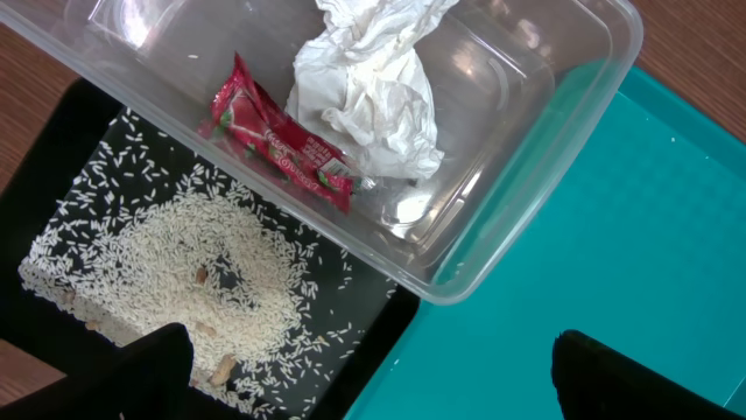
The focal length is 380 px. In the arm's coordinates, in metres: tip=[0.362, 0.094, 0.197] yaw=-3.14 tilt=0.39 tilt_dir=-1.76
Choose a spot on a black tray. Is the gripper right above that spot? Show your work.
Black tray: at (44, 331)
Going straight down, the gripper lands at: (357, 261)
Error right in the picture ≈ -0.235 m
Error up in the picture ≈ -0.074 m
Picture right, in the arm's axes = (cos(yaw), sin(yaw)) = (cos(-3.14), sin(-3.14)) = (-1.000, -0.002)
Picture up, in the arm's axes = (-sin(yaw), cos(yaw)) = (0.002, -1.000)
Move = error right × picture right + error up × picture up = -0.235 × (-1.000, -0.002) + (-0.074) × (0.002, -1.000) = (0.235, 0.074) m
Target = tip + move = (0.362, 0.094) + (0.235, 0.074) = (0.597, 0.168) m
Length of the move = √(0.235² + 0.074²) = 0.246 m
Lined up (within 0.02 m)? 0.246 ≥ 0.02, so no
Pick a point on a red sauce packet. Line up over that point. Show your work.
Red sauce packet: at (247, 112)
Going straight down, the gripper lands at: (357, 261)
Error right in the picture ≈ -0.072 m
Error up in the picture ≈ 0.087 m
Picture right, in the arm's axes = (cos(yaw), sin(yaw)) = (cos(-3.14), sin(-3.14)) = (-1.000, -0.002)
Picture up, in the arm's axes = (-sin(yaw), cos(yaw)) = (0.002, -1.000)
Move = error right × picture right + error up × picture up = -0.072 × (-1.000, -0.002) + 0.087 × (0.002, -1.000) = (0.072, -0.087) m
Target = tip + move = (0.362, 0.094) + (0.072, -0.087) = (0.434, 0.007) m
Length of the move = √(0.072² + (-0.087)²) = 0.113 m
Lined up before the move (within 0.02 m)? 0.113 ≥ 0.02, so no
